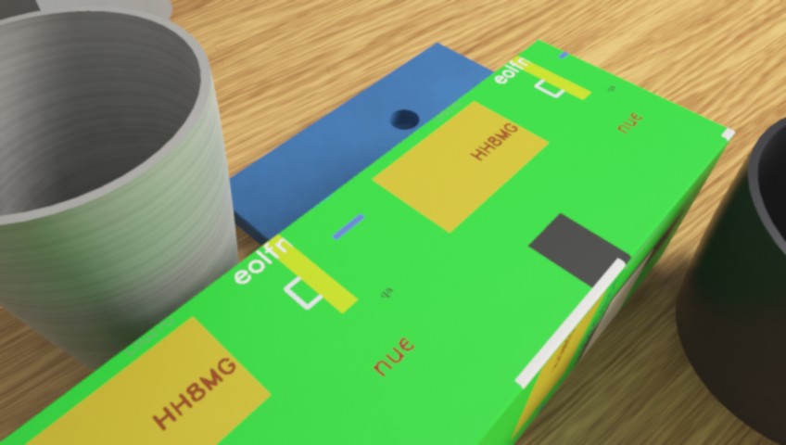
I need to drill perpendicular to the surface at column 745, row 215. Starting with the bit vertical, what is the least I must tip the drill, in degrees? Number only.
89
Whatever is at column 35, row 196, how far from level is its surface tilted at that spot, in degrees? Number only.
83
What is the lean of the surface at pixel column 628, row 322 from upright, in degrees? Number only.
90
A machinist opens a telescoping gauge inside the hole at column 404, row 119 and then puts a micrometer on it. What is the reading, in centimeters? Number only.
1.5
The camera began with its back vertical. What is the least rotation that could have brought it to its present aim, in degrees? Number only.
51
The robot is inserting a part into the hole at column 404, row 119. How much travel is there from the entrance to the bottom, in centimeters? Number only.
0.9
